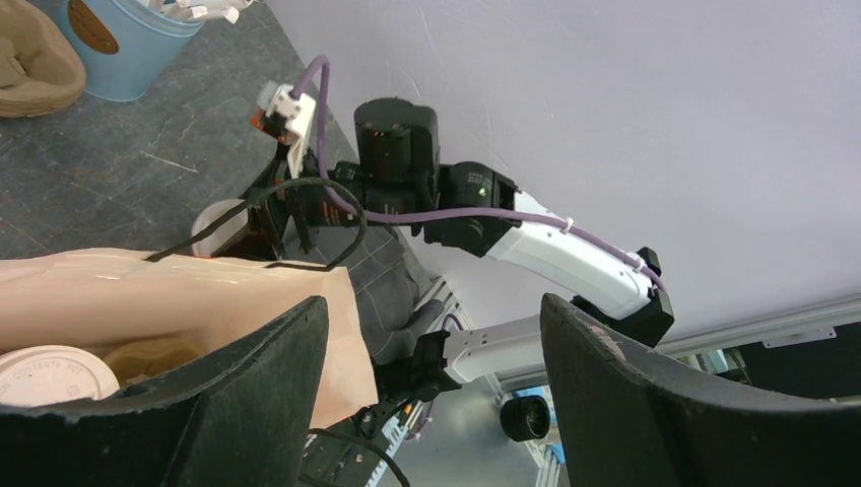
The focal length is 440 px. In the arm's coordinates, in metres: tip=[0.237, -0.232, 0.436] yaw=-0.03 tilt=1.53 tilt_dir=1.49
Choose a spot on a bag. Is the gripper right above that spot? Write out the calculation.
Bag: at (93, 299)
Where the gripper would land: (47, 457)
Offset right in the picture ≈ -0.050 m (measured parallel to the ground, though from here the point appears right of the landing spot)
Offset up in the picture ≈ 0.068 m
Picture right, in the arm's axes = (cos(yaw), sin(yaw)) = (cos(-0.03), sin(-0.03)) = (1.000, -0.030)
Picture up, in the arm's axes = (-sin(yaw), cos(yaw)) = (0.030, 1.000)
Move = offset right × picture right + offset up × picture up = -0.050 × (1.000, -0.030) + 0.068 × (0.030, 1.000) = (-0.048, 0.070) m
New position = tip + move = (0.237, -0.232) + (-0.048, 0.070) = (0.189, -0.162) m
Distance to move = √((-0.048)² + 0.070²) = 0.085 m
Lined up (within 0.02 m)? 0.085 ≥ 0.02, so no
